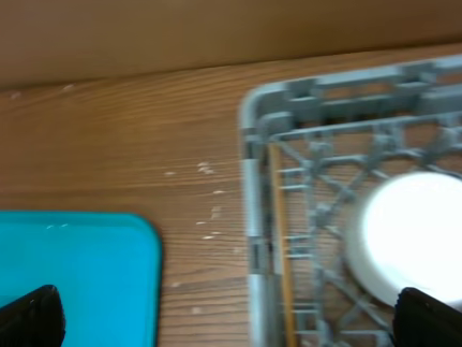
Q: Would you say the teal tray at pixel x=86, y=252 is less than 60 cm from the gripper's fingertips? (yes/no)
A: yes
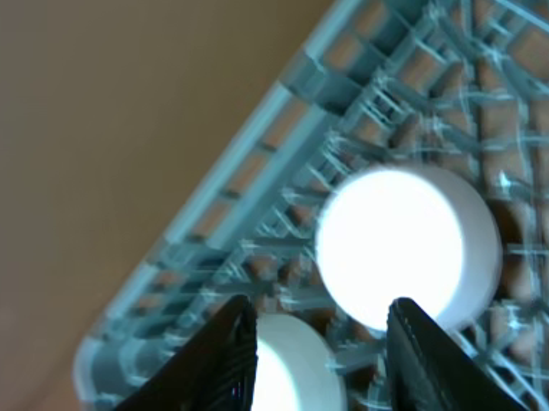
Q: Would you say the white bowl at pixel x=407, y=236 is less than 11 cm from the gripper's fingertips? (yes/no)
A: no
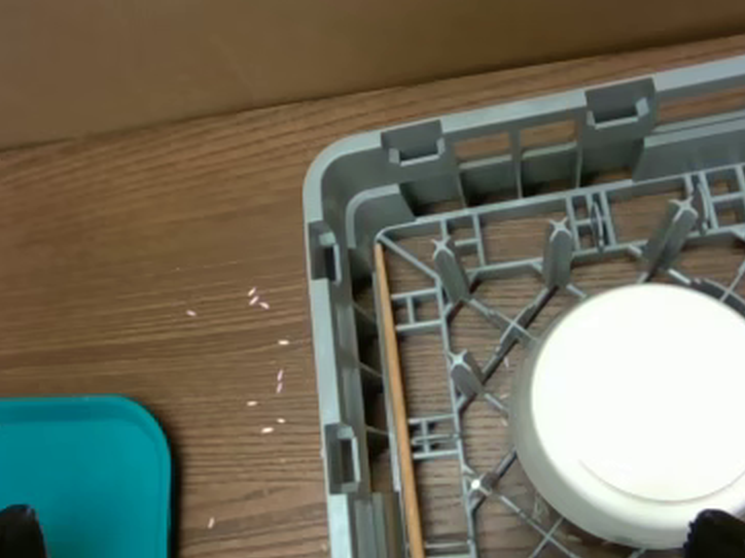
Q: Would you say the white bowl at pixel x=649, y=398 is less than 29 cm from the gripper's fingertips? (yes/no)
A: yes
